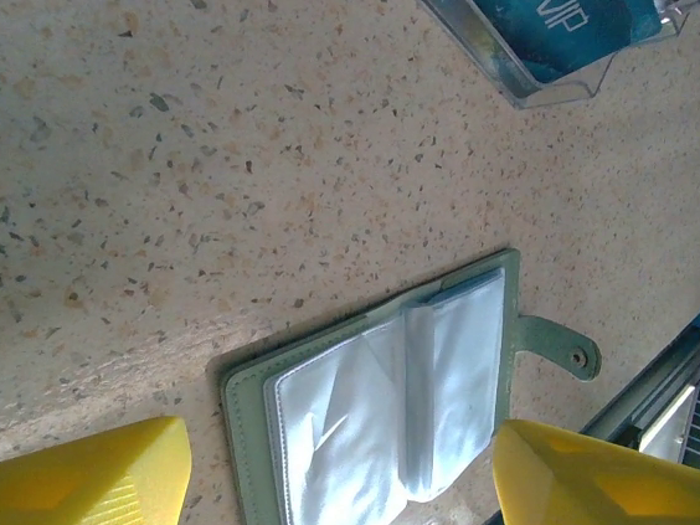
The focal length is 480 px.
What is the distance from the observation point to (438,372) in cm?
19.9

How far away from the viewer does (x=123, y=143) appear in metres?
0.113

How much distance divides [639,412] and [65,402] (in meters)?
0.503

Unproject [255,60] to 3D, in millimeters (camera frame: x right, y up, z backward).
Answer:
(-26, 55, -130)

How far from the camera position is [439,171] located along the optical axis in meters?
0.192

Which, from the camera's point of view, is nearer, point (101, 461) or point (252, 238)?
point (101, 461)

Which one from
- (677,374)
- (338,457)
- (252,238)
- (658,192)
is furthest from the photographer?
(677,374)

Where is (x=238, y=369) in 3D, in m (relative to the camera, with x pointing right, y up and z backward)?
(-0.034, -0.032, -0.146)

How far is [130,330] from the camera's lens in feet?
0.408

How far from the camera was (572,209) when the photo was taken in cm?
27.5

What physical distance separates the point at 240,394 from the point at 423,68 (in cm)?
12.7

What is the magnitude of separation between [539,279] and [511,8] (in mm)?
148

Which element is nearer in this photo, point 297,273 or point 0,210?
point 0,210

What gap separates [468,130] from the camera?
0.198 meters

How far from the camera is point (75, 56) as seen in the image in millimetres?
103

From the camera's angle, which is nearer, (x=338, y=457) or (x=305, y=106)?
(x=305, y=106)

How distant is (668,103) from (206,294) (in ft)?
1.132

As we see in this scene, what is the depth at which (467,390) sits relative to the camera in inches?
8.68

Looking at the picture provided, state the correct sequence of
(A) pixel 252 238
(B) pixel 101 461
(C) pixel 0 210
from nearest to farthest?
(B) pixel 101 461, (C) pixel 0 210, (A) pixel 252 238

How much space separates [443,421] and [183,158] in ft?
0.502

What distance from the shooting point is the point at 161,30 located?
11.3cm

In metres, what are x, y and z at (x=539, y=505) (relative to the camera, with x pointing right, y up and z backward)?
(0.029, -0.037, -0.074)

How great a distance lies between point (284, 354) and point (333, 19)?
0.341 ft
